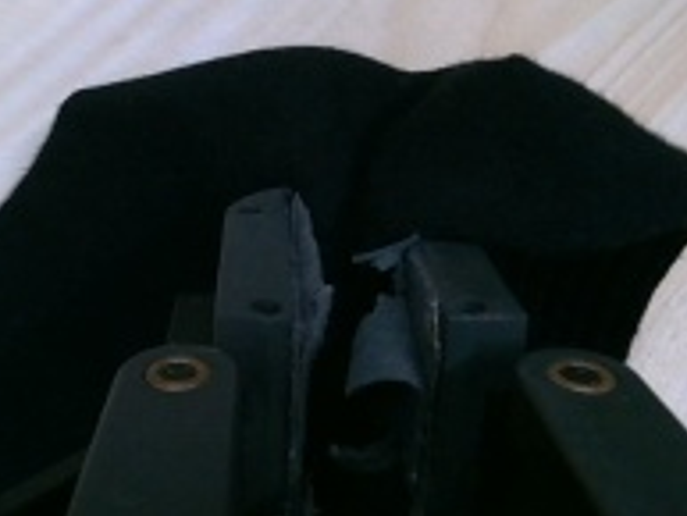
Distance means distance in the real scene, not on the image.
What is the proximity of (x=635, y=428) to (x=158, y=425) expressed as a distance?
41 millimetres

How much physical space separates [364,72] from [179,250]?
0.187ft

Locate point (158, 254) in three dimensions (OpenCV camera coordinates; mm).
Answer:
(-27, -1, 109)

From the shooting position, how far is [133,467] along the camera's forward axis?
6.0cm

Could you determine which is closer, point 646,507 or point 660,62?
point 646,507

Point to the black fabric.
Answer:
(478, 165)

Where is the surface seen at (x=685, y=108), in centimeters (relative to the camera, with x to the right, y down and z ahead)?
(7.4, -3.3, 17.4)

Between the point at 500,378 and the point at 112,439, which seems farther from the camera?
the point at 500,378

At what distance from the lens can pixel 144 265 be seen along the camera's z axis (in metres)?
0.11

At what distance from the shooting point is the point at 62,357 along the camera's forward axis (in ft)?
0.33

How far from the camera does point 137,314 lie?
10.6 cm

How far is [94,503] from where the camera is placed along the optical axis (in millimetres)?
56

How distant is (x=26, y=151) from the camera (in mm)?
143

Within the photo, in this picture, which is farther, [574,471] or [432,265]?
[432,265]

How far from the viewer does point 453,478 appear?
0.09 meters

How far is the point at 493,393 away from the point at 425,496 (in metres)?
0.01

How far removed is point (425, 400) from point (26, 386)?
2.02 inches

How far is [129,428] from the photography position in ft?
0.21
